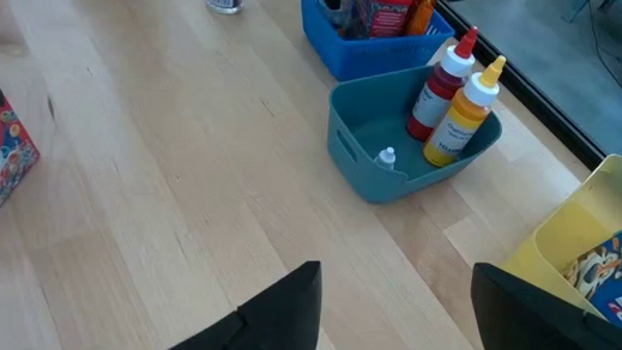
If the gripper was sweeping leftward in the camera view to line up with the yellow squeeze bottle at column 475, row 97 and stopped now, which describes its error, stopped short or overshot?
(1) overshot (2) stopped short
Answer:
1
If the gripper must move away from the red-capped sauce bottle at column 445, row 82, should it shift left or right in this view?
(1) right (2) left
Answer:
2
